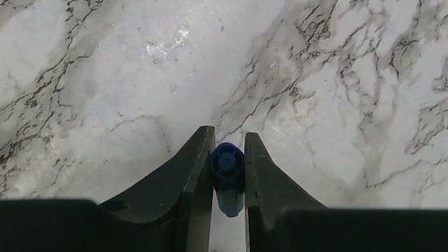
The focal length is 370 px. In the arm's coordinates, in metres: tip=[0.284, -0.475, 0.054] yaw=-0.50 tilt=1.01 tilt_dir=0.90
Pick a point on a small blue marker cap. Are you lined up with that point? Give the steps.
Small blue marker cap: at (225, 166)
Where the gripper would land, going straight down: (226, 141)
Error right in the image ≈ -0.005 m
Error up in the image ≈ -0.008 m
Image right, in the arm's axes = (cos(yaw), sin(yaw)) = (cos(-0.50), sin(-0.50)) = (0.878, -0.479)
Image up, in the arm's axes = (-sin(yaw), cos(yaw)) = (0.479, 0.878)
Move = error right · image right + error up · image up = -0.005 · (0.878, -0.479) + (-0.008) · (0.479, 0.878) = (-0.008, -0.005) m
Goal = tip + move = (0.284, -0.475) + (-0.008, -0.005) = (0.276, -0.480) m
Length of the move = √((-0.008)² + (-0.005)²) = 0.009 m
Lined up (within 0.02 m)? 0.009 < 0.02, so yes
